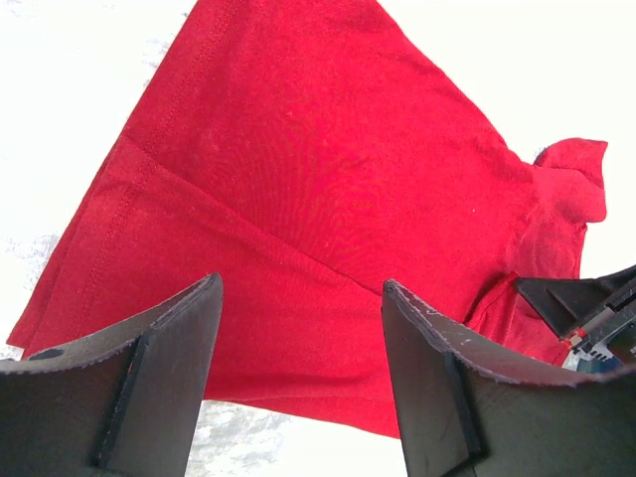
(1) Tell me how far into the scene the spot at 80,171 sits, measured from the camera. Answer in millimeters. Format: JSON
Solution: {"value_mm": 235}
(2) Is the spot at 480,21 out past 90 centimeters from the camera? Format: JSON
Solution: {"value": false}
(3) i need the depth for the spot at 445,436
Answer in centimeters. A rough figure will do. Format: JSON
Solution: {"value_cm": 8}
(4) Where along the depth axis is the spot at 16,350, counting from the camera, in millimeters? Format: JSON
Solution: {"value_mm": 228}
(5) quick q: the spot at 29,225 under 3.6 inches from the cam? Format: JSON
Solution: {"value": false}
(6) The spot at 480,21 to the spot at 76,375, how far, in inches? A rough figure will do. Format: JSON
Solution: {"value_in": 19}
